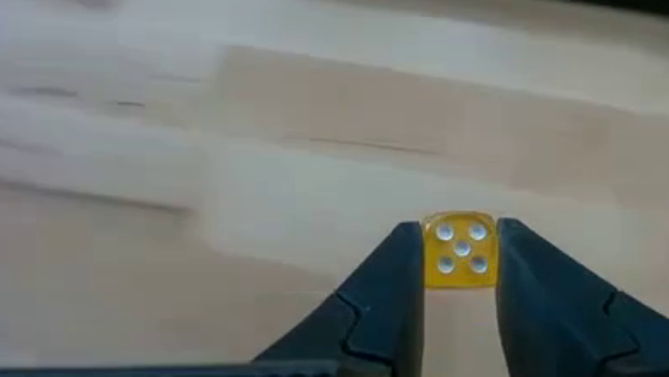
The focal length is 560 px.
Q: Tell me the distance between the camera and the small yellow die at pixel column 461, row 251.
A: Approximately 4.2 inches.
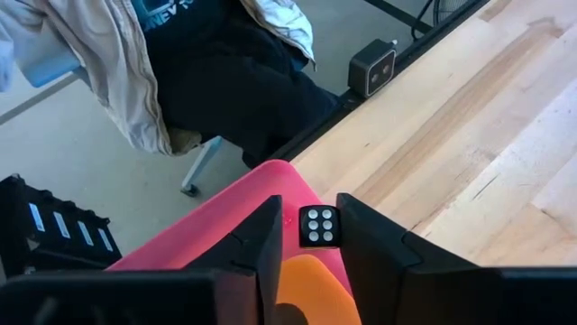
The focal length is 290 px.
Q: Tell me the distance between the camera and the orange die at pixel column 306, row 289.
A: Approximately 4.7 inches.
